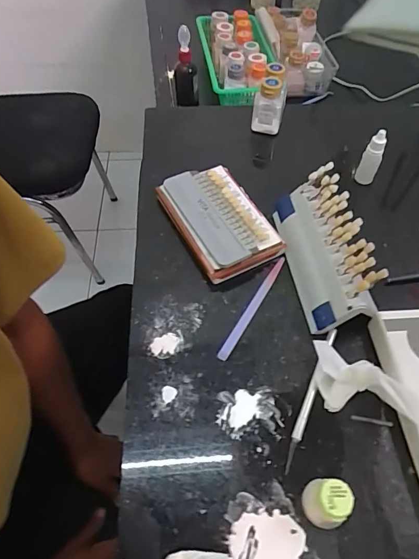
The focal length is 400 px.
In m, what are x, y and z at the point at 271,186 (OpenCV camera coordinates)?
(0.105, -0.158, 0.663)

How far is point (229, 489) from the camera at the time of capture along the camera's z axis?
12.73 inches

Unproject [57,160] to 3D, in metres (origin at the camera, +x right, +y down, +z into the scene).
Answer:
(-0.378, -0.298, 0.998)

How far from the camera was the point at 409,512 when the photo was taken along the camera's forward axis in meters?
0.315

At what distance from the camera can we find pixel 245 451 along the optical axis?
1.113ft

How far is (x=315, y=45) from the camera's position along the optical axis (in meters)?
0.780

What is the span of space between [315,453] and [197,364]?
12.9 centimetres

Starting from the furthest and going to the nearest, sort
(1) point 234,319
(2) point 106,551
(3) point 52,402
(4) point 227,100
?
(4) point 227,100, (2) point 106,551, (3) point 52,402, (1) point 234,319

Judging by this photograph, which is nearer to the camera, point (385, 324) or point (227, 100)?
point (385, 324)

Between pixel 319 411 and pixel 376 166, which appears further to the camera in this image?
pixel 376 166

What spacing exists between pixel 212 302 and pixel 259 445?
5.82 inches

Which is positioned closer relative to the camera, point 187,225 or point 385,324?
point 385,324

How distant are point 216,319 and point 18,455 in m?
0.231

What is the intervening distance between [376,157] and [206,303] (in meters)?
0.291

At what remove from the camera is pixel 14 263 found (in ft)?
1.267

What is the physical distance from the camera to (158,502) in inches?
12.58

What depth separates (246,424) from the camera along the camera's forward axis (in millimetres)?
351

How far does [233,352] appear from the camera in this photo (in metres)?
0.390

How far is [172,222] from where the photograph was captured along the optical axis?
0.483m

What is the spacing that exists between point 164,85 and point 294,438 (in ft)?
2.352

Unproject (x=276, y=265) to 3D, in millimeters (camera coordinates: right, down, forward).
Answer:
(77, -16, 449)

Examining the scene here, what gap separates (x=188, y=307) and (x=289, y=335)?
10.8cm

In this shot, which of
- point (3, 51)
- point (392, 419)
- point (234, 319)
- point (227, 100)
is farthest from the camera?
point (3, 51)
